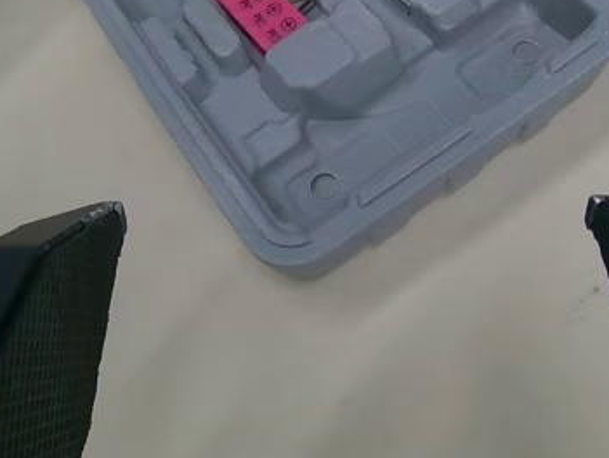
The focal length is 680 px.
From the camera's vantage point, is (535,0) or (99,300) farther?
(535,0)

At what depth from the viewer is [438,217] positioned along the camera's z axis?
0.184 meters

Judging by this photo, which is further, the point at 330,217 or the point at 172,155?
the point at 172,155

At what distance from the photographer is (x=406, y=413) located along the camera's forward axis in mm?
167

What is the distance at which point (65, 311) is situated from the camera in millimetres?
79

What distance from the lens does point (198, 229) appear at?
7.75 inches

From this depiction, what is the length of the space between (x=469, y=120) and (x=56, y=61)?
144mm

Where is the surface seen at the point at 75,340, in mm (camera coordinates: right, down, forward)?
(-27, 13, 83)

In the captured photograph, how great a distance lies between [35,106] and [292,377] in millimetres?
127

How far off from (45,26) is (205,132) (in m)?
0.094

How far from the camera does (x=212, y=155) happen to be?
18.3 cm

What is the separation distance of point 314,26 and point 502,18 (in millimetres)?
56

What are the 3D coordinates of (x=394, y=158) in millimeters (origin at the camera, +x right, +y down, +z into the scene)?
(25, -19, 186)

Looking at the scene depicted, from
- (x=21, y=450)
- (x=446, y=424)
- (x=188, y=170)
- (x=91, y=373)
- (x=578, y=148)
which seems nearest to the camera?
(x=21, y=450)

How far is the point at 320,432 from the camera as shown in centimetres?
16.8

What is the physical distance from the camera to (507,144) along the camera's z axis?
0.593 feet

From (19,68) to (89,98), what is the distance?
0.104 feet

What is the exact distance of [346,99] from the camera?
19.3 cm

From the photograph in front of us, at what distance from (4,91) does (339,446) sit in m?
0.160

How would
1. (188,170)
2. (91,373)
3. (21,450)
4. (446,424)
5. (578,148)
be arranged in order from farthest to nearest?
(188,170) → (578,148) → (446,424) → (91,373) → (21,450)

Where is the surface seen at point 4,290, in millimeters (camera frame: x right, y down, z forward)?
(-30, 6, 69)

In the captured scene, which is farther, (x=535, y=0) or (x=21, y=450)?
(x=535, y=0)

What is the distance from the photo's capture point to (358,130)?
192 millimetres
